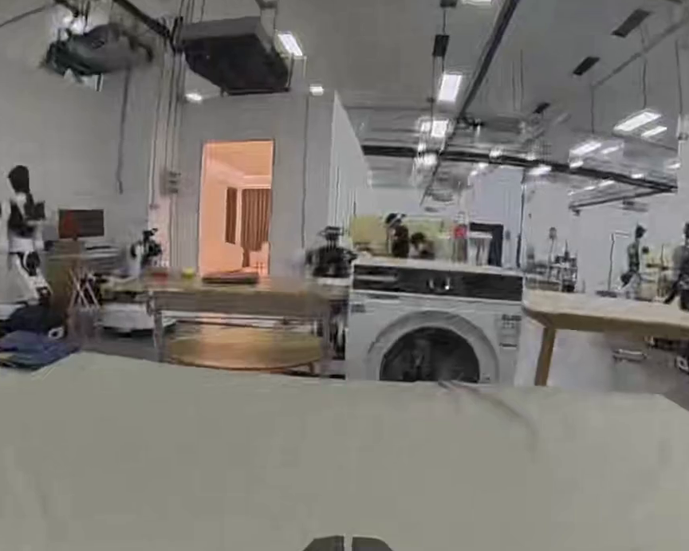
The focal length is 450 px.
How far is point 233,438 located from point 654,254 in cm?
693.8

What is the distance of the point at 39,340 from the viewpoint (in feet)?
3.703

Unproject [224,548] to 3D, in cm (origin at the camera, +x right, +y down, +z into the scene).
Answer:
(-13.5, 29.6, 42.5)

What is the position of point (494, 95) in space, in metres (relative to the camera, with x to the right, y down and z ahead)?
(2.762, -3.454, 7.897)

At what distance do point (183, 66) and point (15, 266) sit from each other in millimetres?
4370

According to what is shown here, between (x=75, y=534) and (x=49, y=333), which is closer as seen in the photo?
(x=75, y=534)

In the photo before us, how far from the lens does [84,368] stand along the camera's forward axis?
1041 mm

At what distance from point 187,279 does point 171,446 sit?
1.258m

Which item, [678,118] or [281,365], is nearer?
[281,365]

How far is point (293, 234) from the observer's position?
652.7cm

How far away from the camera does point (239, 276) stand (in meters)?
1.866

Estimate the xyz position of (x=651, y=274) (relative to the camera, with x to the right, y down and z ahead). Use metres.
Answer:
(4.405, -0.156, 5.578)

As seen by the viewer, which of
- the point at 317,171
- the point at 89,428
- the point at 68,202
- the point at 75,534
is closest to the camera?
the point at 75,534

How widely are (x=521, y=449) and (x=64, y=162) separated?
6.084 metres

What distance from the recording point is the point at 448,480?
0.604 meters

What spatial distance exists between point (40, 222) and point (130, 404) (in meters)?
3.490

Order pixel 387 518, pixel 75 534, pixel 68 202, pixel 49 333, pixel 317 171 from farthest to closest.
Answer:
pixel 317 171 → pixel 68 202 → pixel 49 333 → pixel 387 518 → pixel 75 534

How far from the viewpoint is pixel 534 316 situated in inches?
55.61

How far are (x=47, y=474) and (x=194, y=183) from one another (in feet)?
21.363

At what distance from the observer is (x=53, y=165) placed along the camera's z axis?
15.901 feet

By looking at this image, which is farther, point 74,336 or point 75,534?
point 74,336

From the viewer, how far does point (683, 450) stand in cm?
67.7

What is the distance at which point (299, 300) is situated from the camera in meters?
1.613
